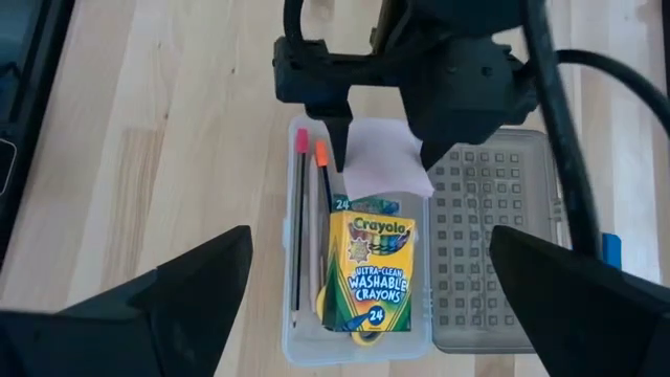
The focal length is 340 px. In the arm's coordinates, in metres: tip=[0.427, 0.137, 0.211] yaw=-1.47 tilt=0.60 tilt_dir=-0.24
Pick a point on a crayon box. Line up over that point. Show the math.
Crayon box: pixel (369, 266)
Going straight down, the gripper lands at: (300, 255)
Offset right in the picture ≈ 0.051 m
Offset up in the picture ≈ -0.008 m
Picture right, in the arm's axes = (cos(yaw), sin(yaw)) = (cos(-1.47), sin(-1.47)) = (0.101, -0.995)
Picture up, in the arm's axes = (-sin(yaw), cos(yaw)) = (0.995, 0.101)
Move = offset right × picture right + offset up × picture up = 0.051 × (0.101, -0.995) + (-0.008) × (0.995, 0.101) = (-0.003, -0.052) m
Goal = tip + move = (0.427, 0.137) + (-0.003, -0.052) = (0.424, 0.085) m
Distance to move = √((-0.003)² + (-0.052)²) = 0.052 m
Lined up already (within 0.02 m)? 0.052 ≥ 0.02, so no
